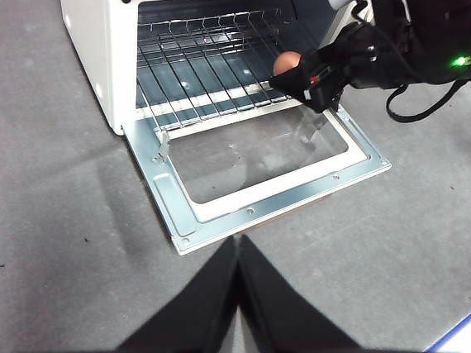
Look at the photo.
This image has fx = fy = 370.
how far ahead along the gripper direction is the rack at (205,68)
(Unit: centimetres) 43.0
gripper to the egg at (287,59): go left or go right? right
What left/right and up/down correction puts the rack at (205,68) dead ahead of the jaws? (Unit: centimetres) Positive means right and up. (-4.8, 0.1)
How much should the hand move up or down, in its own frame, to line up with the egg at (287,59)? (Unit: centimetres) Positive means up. 1.7
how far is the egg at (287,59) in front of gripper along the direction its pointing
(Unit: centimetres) 38.5
